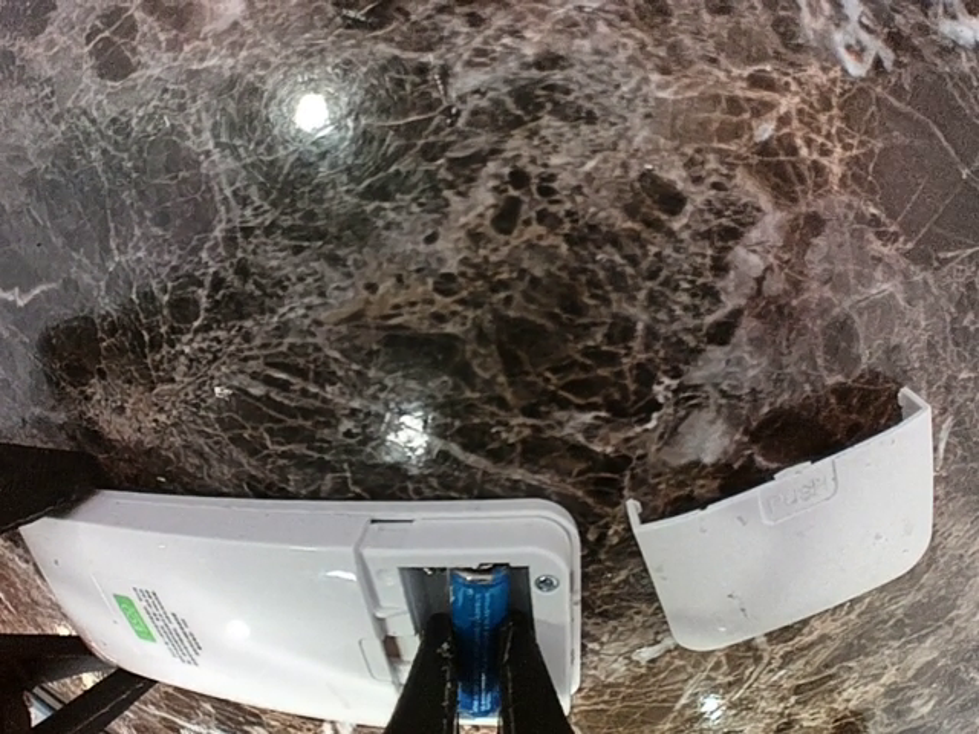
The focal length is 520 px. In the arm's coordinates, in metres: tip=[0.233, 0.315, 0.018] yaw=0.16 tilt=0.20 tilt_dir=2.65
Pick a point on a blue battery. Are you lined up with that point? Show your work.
Blue battery: at (478, 592)
Where the gripper would land: (477, 633)
Error right in the picture: about 0.001 m
Error up in the picture: about 0.019 m
Picture right, in the arm's axes = (cos(yaw), sin(yaw)) = (cos(0.16), sin(0.16)) = (0.987, 0.159)
Picture up, in the arm's axes = (-sin(yaw), cos(yaw)) = (-0.159, 0.987)
Move = error right * picture right + error up * picture up = 0.001 * (0.987, 0.159) + 0.019 * (-0.159, 0.987) = (-0.002, 0.019) m
New position = tip + move = (0.233, 0.315) + (-0.002, 0.019) = (0.231, 0.334) m
Distance to move = sqrt((-0.002)^2 + 0.019^2) = 0.019 m
Lined up (within 0.02 m)? 0.019 < 0.02, so yes
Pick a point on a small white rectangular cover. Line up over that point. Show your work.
Small white rectangular cover: at (742, 566)
Where the gripper would land: (477, 633)
Error right in the picture: about 0.045 m
Error up in the picture: about 0.024 m
Picture right, in the arm's axes = (cos(yaw), sin(yaw)) = (cos(0.16), sin(0.16)) = (0.987, 0.159)
Picture up, in the arm's axes = (-sin(yaw), cos(yaw)) = (-0.159, 0.987)
Move = error right * picture right + error up * picture up = 0.045 * (0.987, 0.159) + 0.024 * (-0.159, 0.987) = (0.041, 0.031) m
New position = tip + move = (0.233, 0.315) + (0.041, 0.031) = (0.274, 0.346) m
Distance to move = sqrt(0.041^2 + 0.031^2) = 0.051 m
Lined up to begin with (within 0.02 m)? 0.051 >= 0.02, so no
